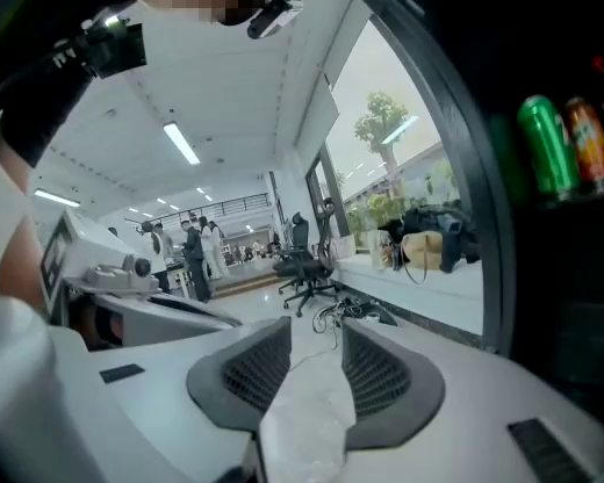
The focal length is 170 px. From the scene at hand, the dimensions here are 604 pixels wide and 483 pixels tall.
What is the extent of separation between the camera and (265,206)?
429.5cm

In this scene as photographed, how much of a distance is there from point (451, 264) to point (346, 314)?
0.750 meters

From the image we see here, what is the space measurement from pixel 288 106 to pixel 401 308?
2791 mm

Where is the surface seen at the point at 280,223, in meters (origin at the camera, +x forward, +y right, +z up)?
(4.087, -0.505, 0.418)

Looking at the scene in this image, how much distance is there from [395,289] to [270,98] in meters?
2.844

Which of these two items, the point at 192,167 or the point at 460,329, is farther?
the point at 192,167

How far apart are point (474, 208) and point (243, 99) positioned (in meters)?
2.839

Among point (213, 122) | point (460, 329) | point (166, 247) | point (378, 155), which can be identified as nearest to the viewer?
point (460, 329)

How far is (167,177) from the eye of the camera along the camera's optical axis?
10.213 feet

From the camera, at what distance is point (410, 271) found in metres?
0.890

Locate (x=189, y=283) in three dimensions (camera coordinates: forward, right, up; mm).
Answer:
(3209, -2247, -857)

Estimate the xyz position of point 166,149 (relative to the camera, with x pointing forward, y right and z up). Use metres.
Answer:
(2.383, -2.320, 1.522)

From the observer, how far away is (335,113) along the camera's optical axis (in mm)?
1506

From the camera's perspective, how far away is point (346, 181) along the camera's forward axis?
191.2cm

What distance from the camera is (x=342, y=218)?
2.147 meters

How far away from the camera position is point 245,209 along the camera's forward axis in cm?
432.3

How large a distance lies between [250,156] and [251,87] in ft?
5.710

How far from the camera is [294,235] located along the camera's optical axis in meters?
2.759

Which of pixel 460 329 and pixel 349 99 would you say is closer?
pixel 460 329

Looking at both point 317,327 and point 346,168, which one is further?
point 346,168

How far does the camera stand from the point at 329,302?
1.792 meters

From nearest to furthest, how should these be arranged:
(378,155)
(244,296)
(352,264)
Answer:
(378,155)
(352,264)
(244,296)

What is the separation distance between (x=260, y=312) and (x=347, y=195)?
176.0cm
